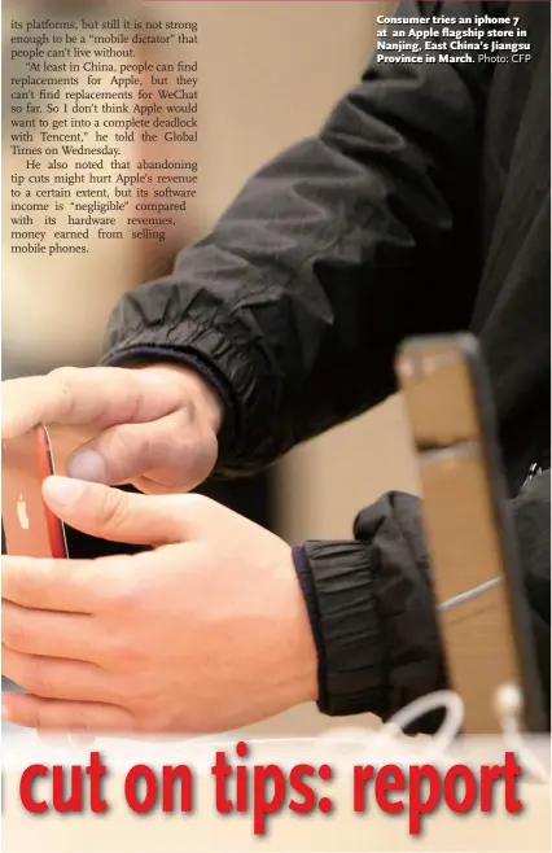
Could you tell me how long the ribbed sleeve cuff near (344, 626) is in the real world?
Options: 3.5cm | 7.0cm | 0.9cm | 1.8cm
=> 7.0cm
How far from the smartphone near (471, 529) is the ribbed sleeve cuff near (344, 626)?
Options: 29.4cm | 4.3cm | 15.5cm | 8.1cm
=> 8.1cm
Give me a length estimate for the smartphone near (471, 529).
Options: 14.6cm | 28.8cm | 56.9cm
=> 14.6cm
